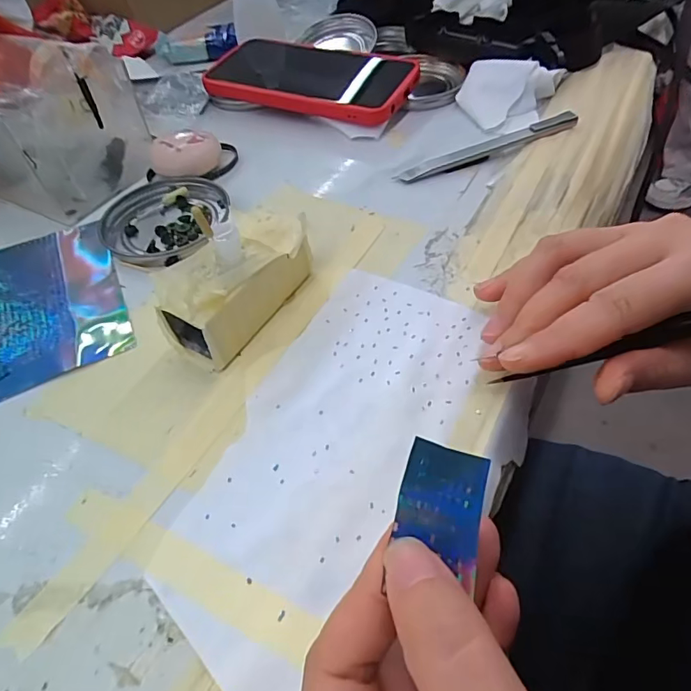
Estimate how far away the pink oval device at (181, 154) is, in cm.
32.7
